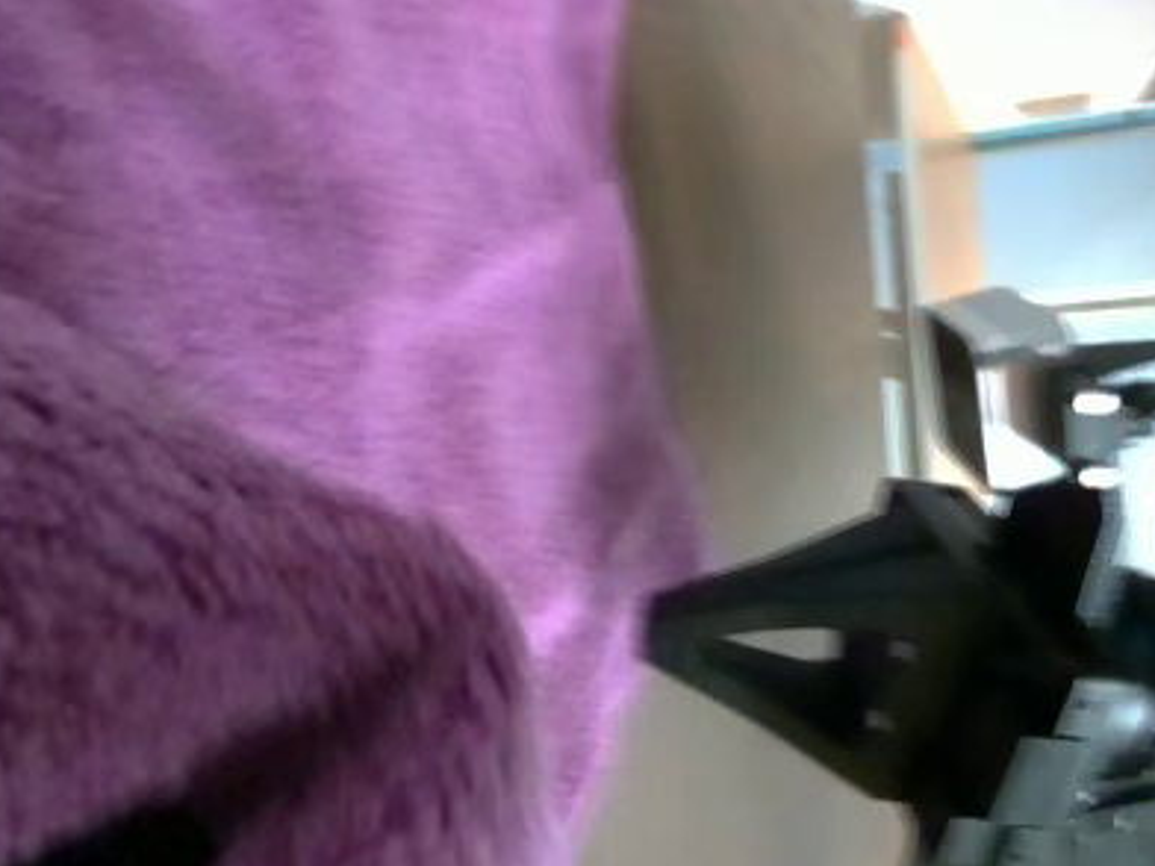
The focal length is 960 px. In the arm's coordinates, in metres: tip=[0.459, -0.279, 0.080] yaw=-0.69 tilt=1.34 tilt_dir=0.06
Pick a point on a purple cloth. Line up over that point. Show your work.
Purple cloth: pixel (213, 363)
Spot straight below the gripper: (60, 795)
Error right in the image ≈ 0.011 m
Error up in the image ≈ 0.064 m
Image right, in the arm's axes = (cos(yaw), sin(yaw)) = (cos(-0.69), sin(-0.69)) = (0.771, -0.637)
Image up, in the arm's axes = (-sin(yaw), cos(yaw)) = (0.637, 0.771)
Move = error right * image right + error up * image up = 0.011 * (0.771, -0.637) + 0.064 * (0.637, 0.771) = (0.049, 0.042) m
New position = tip + move = (0.459, -0.279) + (0.049, 0.042) = (0.508, -0.237) m
Length of the move = sqrt(0.049^2 + 0.042^2) = 0.065 m
Lined up to begin with (within 0.02 m)? 0.065 >= 0.02, so no
